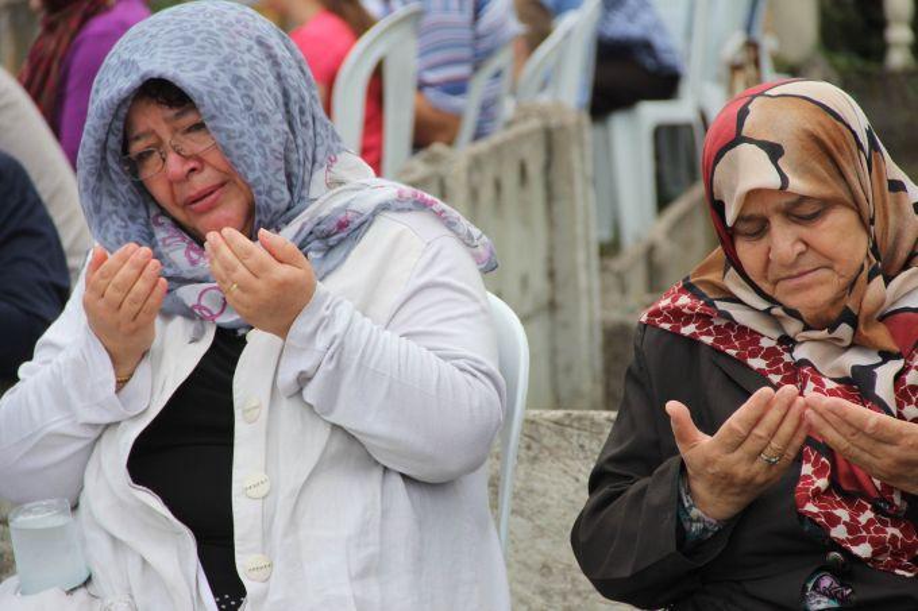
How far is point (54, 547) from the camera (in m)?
5.645
